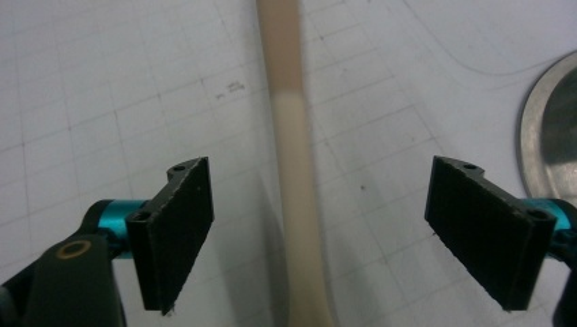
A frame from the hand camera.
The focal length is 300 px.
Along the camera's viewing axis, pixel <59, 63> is 16.8cm out.
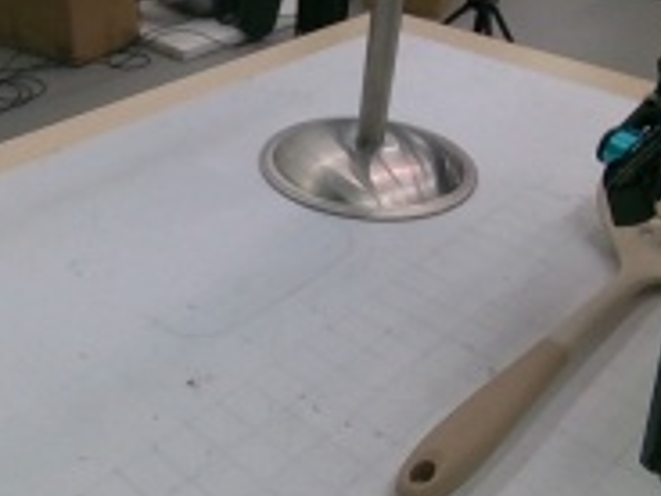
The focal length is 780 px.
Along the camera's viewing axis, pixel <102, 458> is 32.2cm out.
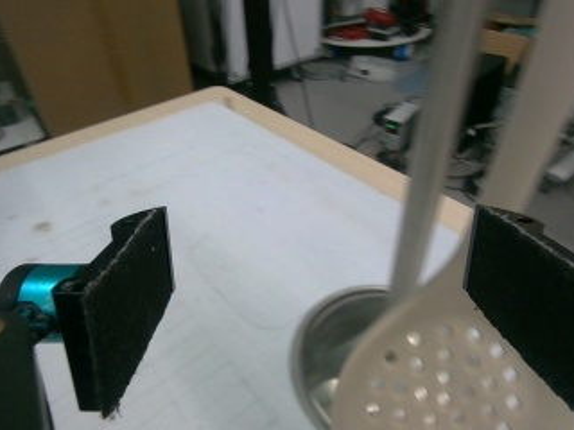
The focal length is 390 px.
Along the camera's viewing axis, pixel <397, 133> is 168.7cm out.
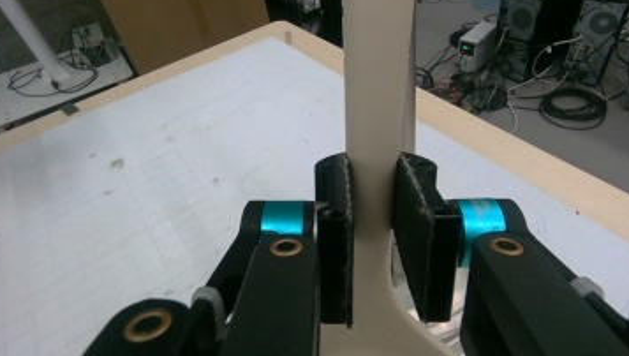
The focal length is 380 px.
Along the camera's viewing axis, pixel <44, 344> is 34.5cm out.
